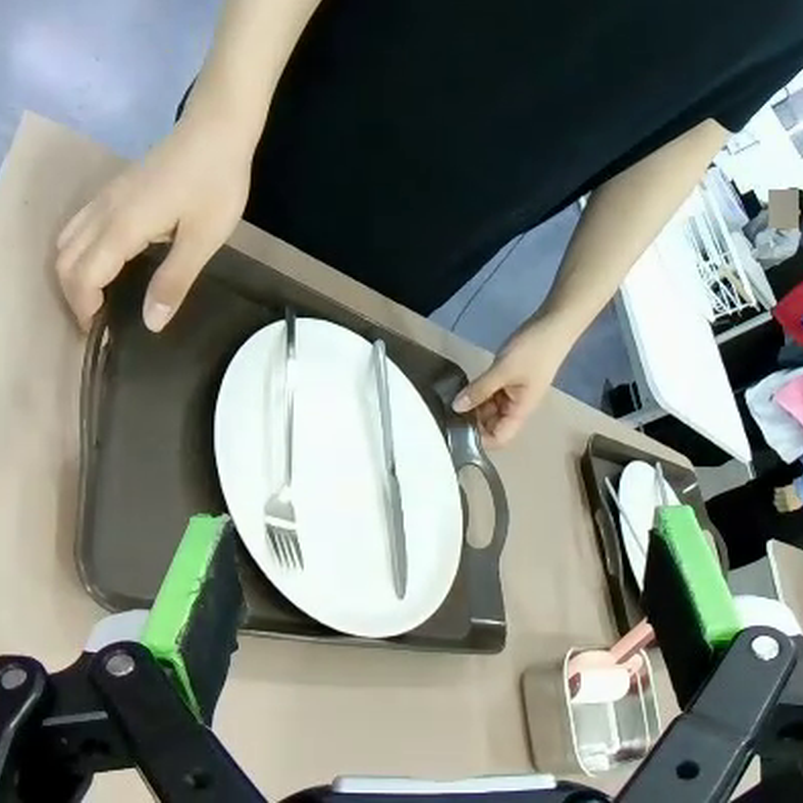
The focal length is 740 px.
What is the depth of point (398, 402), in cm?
65.2
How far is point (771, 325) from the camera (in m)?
2.898
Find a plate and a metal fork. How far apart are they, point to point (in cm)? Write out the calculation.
Plate: pixel (341, 587), depth ≈ 52.0 cm
Metal fork: pixel (278, 516), depth ≈ 50.6 cm
Difference in the image plane ≈ 7.2 cm
Depth difference = 52.0 - 50.6 = 1.4 cm
Total distance = √(difference in the image plane² + depth difference²) = √(7.2² + 1.4²) = 7.3 cm
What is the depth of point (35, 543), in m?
0.358
